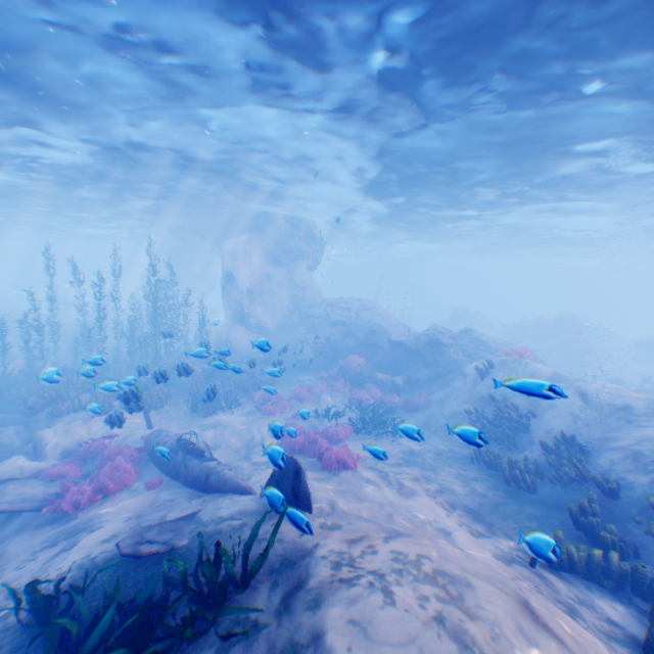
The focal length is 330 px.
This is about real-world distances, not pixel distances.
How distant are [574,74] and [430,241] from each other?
3300cm

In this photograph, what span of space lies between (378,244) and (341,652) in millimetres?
46181

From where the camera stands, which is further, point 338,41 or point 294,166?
point 294,166

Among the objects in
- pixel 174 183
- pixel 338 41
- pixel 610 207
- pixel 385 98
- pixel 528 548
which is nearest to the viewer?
pixel 528 548

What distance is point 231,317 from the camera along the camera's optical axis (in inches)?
1145

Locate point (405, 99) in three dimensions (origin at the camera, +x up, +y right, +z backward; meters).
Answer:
(7.75, 2.66, -11.14)

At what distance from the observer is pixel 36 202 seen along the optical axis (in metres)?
27.5

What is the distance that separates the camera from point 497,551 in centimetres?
621

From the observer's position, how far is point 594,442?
966cm

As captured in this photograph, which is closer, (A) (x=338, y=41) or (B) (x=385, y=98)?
(A) (x=338, y=41)

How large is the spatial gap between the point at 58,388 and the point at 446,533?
17633 millimetres

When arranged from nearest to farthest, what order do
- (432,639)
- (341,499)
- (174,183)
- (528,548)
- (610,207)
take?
1. (432,639)
2. (528,548)
3. (341,499)
4. (174,183)
5. (610,207)

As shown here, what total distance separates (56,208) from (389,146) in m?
31.2

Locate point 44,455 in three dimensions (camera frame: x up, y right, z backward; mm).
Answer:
(-4596, -10126, -11719)

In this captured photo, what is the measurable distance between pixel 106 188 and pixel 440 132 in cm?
2212

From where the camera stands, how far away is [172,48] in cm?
907

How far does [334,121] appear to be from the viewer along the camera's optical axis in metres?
12.7

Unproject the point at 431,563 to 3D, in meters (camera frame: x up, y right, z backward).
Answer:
(-2.77, 1.23, -3.83)

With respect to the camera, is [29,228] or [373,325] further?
[29,228]

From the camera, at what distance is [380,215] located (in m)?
28.1

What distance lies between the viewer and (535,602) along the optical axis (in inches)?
152

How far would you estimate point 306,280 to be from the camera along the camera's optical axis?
29.4 meters

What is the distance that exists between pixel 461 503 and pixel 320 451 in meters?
4.73
